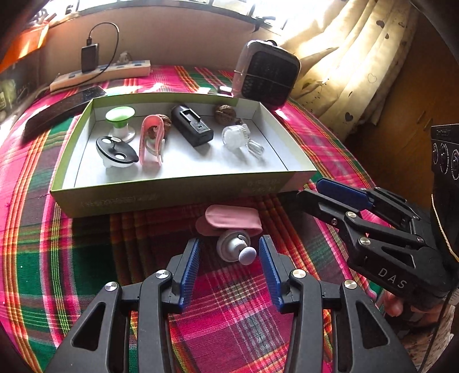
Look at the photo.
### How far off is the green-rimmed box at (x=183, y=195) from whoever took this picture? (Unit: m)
Depth: 0.129 m.

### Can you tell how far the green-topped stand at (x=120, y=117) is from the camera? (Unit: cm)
About 14.1 cm.

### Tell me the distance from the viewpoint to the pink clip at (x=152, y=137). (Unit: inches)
The depth is 5.9 in.

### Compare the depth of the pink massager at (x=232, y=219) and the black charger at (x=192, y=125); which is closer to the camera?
I'd say the pink massager.

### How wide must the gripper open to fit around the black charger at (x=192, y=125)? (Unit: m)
roughly 0.029 m

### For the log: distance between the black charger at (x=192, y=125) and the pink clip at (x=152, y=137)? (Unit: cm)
About 5.0 cm apart.

